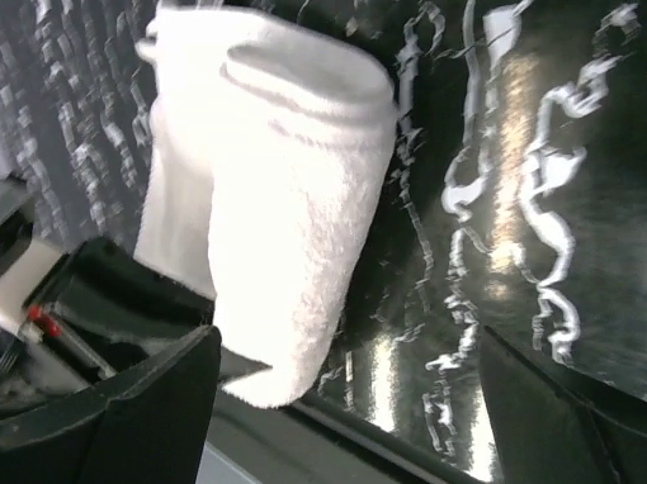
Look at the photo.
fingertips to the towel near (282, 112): 10.6 cm
